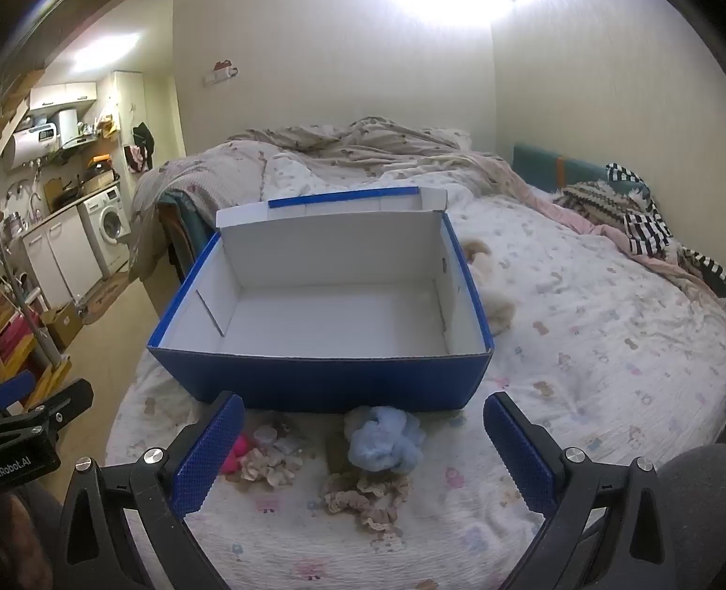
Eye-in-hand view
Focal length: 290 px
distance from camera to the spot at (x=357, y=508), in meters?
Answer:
Close to 0.203 m.
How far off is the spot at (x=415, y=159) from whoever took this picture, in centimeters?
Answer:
Roughly 130.8 cm.
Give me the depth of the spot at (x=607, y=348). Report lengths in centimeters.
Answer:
31.5 cm from the camera.
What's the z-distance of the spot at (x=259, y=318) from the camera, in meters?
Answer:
The camera is 0.419 m from the spot at (x=259, y=318).
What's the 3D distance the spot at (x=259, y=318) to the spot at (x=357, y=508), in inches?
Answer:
12.0 in or so.
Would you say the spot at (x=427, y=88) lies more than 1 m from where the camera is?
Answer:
Yes
